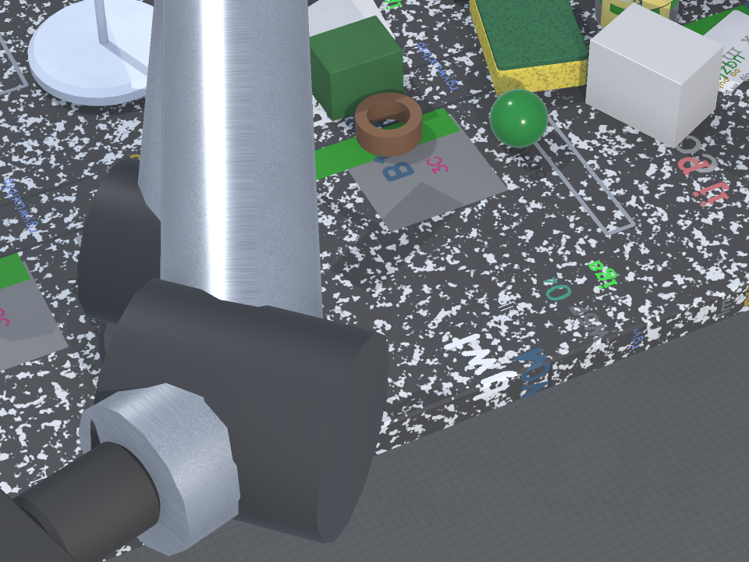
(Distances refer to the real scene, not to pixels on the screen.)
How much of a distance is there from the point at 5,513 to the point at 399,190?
0.621m

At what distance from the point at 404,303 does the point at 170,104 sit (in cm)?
36.3

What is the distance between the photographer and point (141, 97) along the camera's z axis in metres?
1.600

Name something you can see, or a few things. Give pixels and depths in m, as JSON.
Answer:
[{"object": "box", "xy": [653, 74], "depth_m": 1.518}, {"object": "block", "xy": [354, 65], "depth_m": 1.549}]

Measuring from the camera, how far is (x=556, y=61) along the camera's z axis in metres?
1.576

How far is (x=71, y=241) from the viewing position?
1.497 meters

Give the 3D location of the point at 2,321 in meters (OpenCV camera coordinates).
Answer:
(-0.254, 0.027, 1.446)

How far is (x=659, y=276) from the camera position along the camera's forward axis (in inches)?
57.63

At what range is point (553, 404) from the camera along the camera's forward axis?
7.319 ft

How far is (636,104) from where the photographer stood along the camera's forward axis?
1.549 m

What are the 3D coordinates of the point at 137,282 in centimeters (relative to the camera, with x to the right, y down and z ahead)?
(-14.5, 0.1, 129.6)

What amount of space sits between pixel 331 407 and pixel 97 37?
715 mm

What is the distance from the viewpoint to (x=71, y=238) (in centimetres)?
150.0

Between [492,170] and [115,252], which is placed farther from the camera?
[492,170]

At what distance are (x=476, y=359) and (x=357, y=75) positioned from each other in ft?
0.856

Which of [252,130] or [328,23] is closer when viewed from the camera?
[252,130]

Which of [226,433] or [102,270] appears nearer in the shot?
[226,433]

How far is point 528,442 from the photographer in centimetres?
219.6
